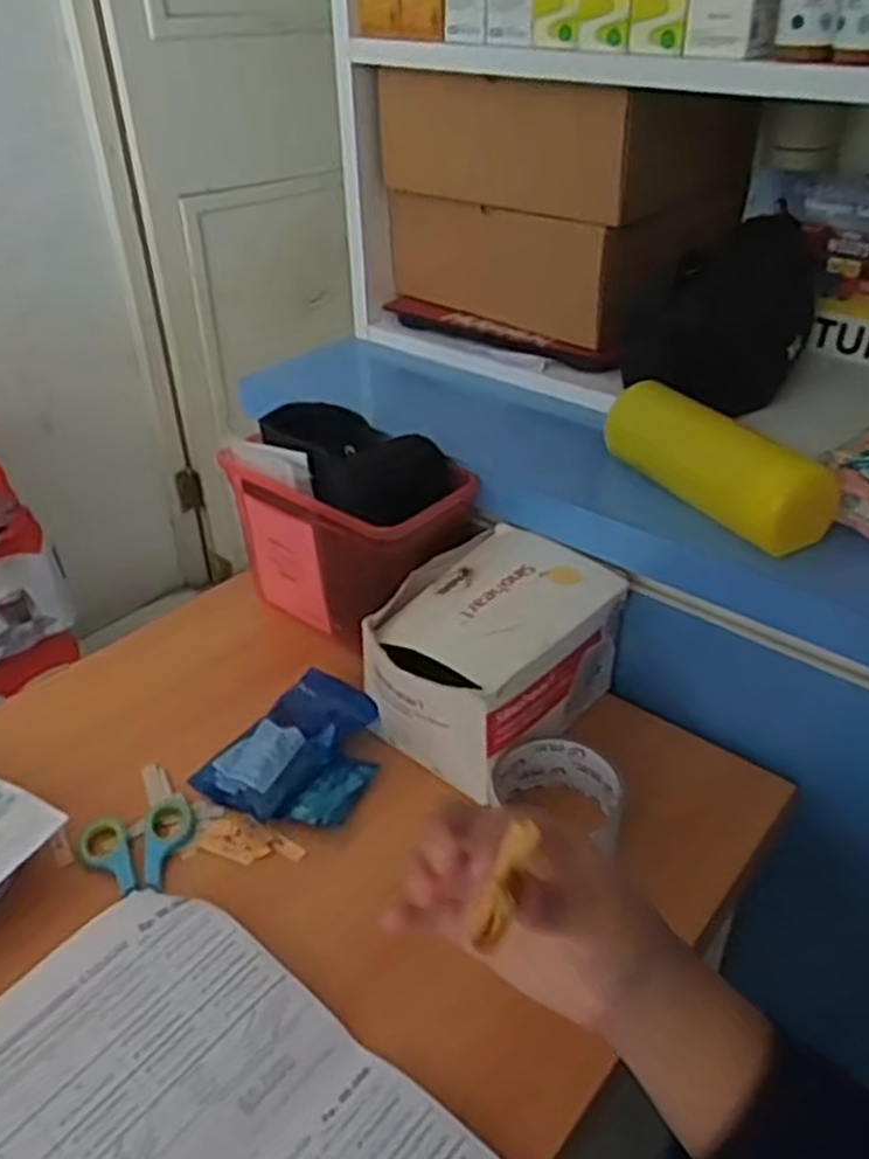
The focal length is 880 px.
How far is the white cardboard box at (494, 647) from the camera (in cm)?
62.4
